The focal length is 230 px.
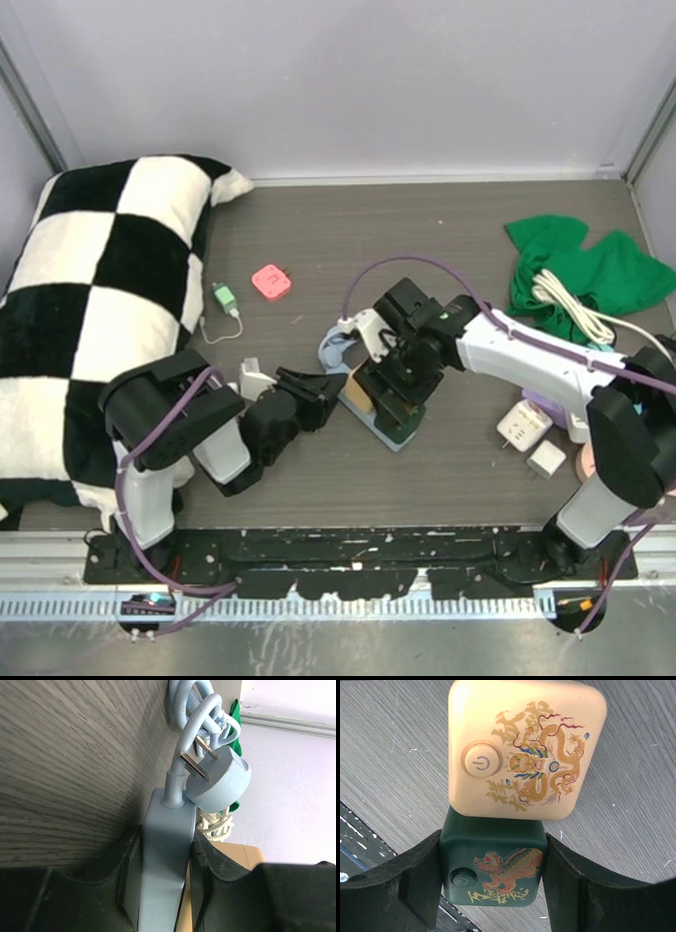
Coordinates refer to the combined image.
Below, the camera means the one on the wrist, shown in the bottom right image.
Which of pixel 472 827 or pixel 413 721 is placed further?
pixel 413 721

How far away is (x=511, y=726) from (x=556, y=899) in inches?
3.01

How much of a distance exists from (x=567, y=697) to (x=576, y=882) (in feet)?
0.215

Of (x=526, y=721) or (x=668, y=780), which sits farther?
(x=668, y=780)

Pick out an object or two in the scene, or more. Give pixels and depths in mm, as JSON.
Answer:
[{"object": "cream plug", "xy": [525, 748], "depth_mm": 93}, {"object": "green plug", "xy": [493, 861], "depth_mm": 117}]

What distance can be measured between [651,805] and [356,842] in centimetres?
30.8

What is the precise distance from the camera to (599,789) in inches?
7.14

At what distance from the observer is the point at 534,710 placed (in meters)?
0.085

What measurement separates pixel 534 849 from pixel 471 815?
35 mm

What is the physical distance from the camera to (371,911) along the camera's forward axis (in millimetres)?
61

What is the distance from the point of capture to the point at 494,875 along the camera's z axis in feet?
0.399

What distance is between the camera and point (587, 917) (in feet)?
0.218

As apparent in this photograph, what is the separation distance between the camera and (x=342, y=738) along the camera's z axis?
0.197 meters

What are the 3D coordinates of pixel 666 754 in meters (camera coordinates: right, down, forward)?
(0.109, -0.036, 0.161)

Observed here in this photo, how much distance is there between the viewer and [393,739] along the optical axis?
0.189m

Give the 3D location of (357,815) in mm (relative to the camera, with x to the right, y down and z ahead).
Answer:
(-165, 11, 241)

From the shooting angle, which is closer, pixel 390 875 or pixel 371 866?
pixel 390 875

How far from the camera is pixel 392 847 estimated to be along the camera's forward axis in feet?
0.845
